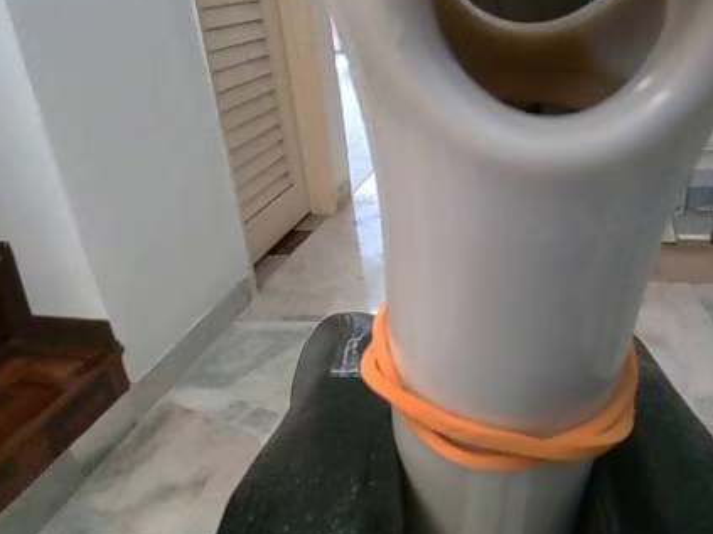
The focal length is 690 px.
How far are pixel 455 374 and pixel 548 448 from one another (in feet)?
0.033

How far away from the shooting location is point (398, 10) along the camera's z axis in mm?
56

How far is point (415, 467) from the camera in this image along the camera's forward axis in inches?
2.47

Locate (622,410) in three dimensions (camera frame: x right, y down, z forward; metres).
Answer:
(0.024, 0.013, 0.060)

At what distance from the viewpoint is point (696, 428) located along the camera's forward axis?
72mm

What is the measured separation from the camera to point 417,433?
0.060m

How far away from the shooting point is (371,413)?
0.068m

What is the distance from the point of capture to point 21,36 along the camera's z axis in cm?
118.3

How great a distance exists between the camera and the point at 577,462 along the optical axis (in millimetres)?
60

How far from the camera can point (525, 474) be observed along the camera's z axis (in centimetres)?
5.9

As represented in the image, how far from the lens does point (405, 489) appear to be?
0.216 ft

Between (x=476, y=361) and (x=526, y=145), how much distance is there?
0.060 feet

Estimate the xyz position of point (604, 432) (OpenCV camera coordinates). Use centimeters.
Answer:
(2.2, 1.5, 5.8)

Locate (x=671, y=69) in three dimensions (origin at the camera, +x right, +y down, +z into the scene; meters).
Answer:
(0.027, -0.017, 0.057)
